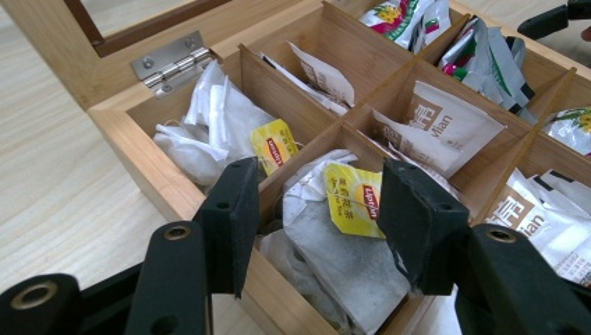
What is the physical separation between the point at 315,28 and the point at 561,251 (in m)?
0.18

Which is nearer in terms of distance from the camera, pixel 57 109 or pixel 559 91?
pixel 559 91

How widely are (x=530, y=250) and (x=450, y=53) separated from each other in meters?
0.15

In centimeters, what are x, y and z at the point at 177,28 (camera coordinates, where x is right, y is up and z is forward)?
(-5.8, 6.8, 14.7)

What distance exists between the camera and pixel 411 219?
0.255 ft

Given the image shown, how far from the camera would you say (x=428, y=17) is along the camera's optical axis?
205mm

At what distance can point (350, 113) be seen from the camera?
0.14 meters

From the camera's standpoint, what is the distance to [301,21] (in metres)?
0.19

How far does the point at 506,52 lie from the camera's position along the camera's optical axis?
0.17 m

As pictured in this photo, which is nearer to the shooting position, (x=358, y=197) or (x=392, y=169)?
(x=392, y=169)

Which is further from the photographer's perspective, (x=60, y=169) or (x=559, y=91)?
(x=60, y=169)

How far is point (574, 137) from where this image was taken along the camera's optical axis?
170mm

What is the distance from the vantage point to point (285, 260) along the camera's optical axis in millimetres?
114

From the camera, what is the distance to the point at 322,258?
0.11 metres

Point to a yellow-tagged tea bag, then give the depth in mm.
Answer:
[353,203], 111 mm

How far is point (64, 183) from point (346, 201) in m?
0.18

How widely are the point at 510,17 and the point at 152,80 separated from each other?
0.40 metres

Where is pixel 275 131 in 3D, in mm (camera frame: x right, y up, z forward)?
(-10, 18, 151)
